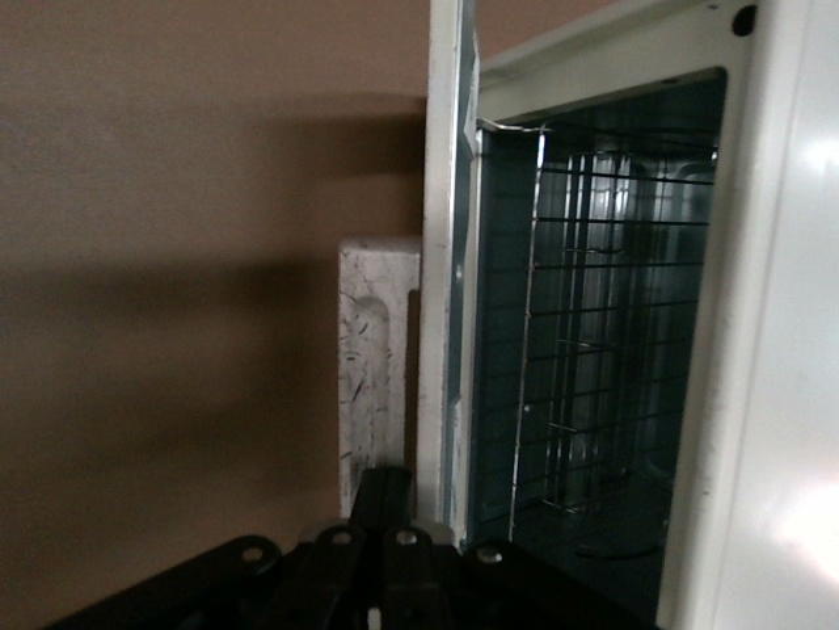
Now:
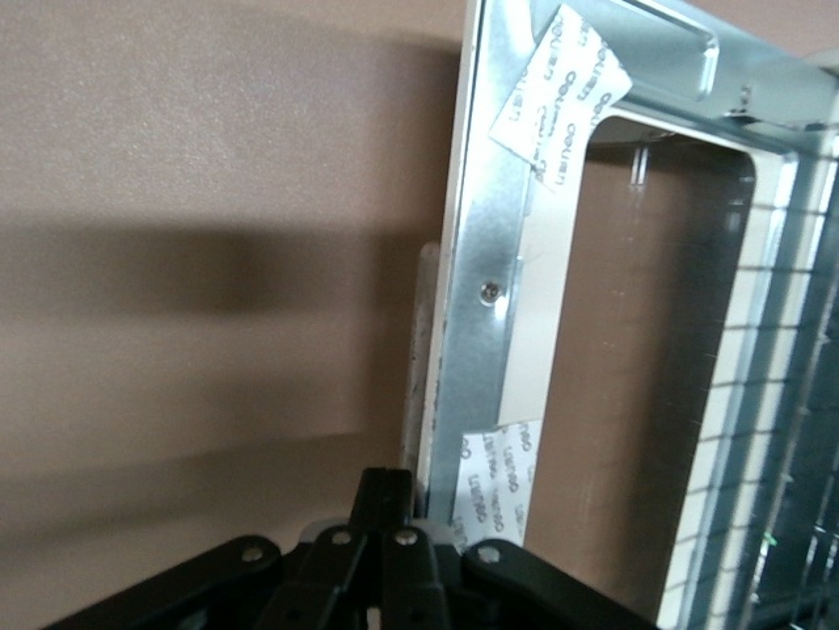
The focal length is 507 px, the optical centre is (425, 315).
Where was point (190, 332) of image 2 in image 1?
out of view
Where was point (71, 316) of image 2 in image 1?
out of view
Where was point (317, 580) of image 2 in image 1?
on the gripper
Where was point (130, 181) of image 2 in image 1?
out of view
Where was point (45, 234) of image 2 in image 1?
out of view
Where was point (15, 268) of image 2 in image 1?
out of view
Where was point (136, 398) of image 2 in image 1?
out of view
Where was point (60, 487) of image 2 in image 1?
out of view
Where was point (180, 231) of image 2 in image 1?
out of view
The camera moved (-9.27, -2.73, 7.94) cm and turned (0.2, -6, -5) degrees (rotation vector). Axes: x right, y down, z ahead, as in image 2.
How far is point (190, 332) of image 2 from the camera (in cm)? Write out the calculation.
Same point in image 1: out of view, so can't triangulate
Depth ~ 16.5 cm
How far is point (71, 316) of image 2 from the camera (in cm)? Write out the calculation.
Same point in image 1: out of view, so can't triangulate
Depth ~ 15.1 cm
